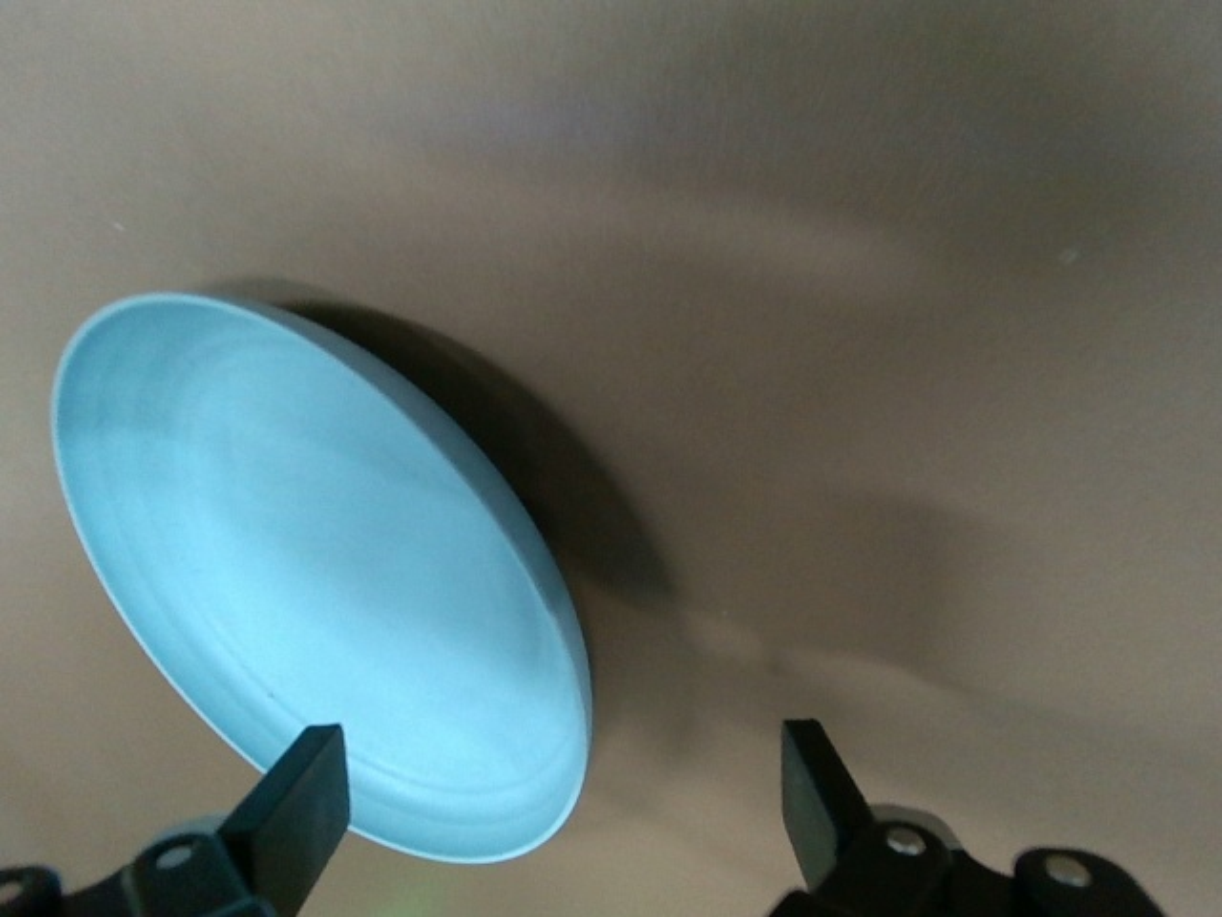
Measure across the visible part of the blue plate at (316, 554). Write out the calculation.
Physical span ≈ 19.1 cm
Edges: (97, 313), (559, 826)
Span in the image = √((559 − 97)² + (826 − 313)²) = 690 px
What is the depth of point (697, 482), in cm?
17.1
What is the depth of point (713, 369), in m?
0.156
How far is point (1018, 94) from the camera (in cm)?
11.3
